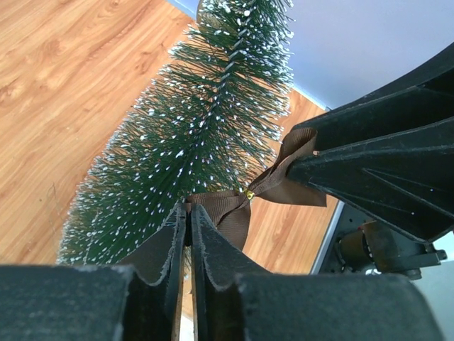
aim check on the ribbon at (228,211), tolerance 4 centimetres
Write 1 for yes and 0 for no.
1
